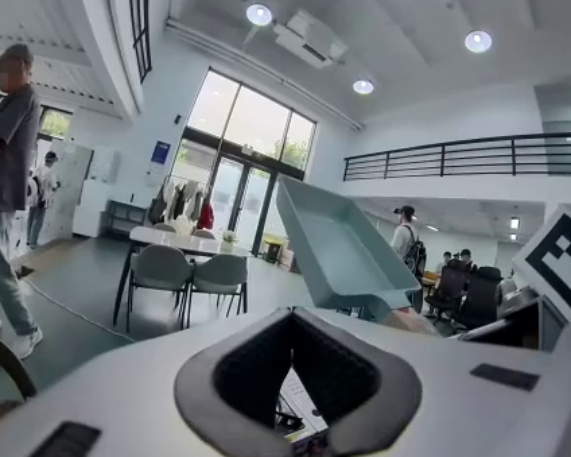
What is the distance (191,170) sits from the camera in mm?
4261

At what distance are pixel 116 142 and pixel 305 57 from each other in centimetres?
461.6

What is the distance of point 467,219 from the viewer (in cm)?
420.0

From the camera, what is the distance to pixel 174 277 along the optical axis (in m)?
1.44

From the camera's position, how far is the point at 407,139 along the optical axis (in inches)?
172.83

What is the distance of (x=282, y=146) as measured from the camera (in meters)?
5.24

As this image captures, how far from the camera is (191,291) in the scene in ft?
5.29

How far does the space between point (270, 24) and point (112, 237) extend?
5.67m

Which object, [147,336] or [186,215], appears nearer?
[147,336]

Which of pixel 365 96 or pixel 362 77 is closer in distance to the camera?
pixel 362 77

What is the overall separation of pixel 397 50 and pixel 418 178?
3.17 m

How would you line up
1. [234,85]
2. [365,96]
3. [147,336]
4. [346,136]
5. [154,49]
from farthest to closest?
[346,136]
[365,96]
[234,85]
[154,49]
[147,336]

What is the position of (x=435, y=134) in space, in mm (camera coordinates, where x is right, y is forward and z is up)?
(3542, 3789, 2144)

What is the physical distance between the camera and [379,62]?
3870mm

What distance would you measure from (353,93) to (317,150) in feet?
7.09

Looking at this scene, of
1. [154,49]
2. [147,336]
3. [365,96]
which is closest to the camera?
[147,336]

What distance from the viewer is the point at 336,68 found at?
4394 millimetres

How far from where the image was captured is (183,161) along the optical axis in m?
4.14

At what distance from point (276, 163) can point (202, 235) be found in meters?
3.37

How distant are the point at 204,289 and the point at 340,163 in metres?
5.45

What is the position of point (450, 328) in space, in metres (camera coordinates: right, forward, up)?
(2.597, 2.577, -1.665)

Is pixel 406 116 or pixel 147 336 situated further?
pixel 406 116

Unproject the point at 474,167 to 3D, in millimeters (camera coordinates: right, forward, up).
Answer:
(3849, 3091, 1135)
